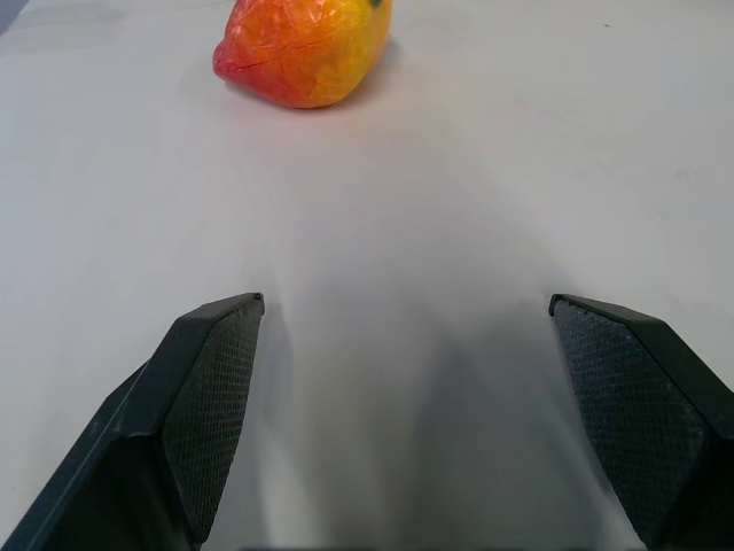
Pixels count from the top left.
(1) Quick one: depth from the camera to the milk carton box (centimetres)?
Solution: I don't see the milk carton box anywhere in the frame.
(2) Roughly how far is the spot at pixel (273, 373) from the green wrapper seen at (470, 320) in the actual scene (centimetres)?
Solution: I don't see a green wrapper.
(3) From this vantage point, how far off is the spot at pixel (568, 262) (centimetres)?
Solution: 11.5 cm.
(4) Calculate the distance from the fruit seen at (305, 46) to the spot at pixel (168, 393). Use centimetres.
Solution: 12.6 cm.
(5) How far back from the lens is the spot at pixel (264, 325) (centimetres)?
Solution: 11.1 cm.
